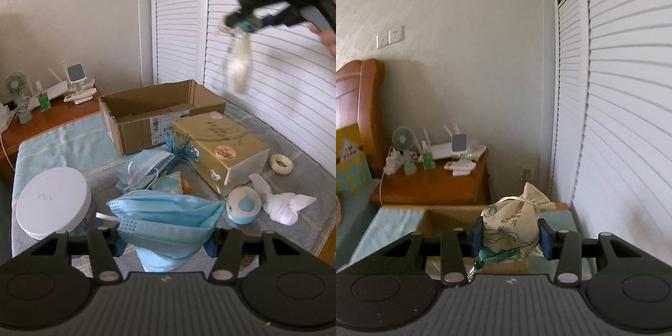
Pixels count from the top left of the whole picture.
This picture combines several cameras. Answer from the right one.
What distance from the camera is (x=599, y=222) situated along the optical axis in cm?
32.2

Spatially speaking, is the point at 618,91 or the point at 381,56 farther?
the point at 381,56

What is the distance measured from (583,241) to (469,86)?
0.898 meters

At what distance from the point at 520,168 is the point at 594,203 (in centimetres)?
70.9

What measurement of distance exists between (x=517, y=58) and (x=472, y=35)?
24.3cm

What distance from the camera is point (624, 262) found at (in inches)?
2.18

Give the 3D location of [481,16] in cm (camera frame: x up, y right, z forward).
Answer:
(70.2, -11.4, 68.6)

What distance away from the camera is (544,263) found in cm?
33.5

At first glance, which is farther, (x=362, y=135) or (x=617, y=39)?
(x=362, y=135)

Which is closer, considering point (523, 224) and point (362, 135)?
point (523, 224)

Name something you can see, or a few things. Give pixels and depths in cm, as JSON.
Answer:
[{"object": "cloth pouch", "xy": [511, 227], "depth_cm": 11.9}, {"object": "open cardboard box", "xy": [445, 222], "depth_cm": 41.5}]

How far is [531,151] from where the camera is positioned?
1.001 m

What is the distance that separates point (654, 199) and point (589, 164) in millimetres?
226

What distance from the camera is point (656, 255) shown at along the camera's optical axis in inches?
5.87

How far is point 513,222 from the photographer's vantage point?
12.2 cm

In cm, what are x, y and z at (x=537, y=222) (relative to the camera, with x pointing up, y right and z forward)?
(-3.7, 2.3, 12.8)

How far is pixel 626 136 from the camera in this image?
23.2cm

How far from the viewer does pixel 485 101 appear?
88.8cm
